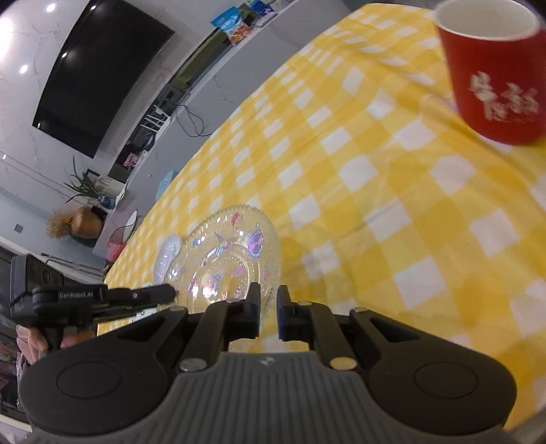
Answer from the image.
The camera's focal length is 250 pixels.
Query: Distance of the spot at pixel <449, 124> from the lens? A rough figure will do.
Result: 160 millimetres
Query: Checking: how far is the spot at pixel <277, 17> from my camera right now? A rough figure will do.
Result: 1125 millimetres
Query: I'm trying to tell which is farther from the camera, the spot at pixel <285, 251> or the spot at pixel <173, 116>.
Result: The spot at pixel <173, 116>
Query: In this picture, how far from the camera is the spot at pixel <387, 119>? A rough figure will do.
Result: 214 millimetres
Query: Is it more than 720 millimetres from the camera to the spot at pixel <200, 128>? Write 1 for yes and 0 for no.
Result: 1
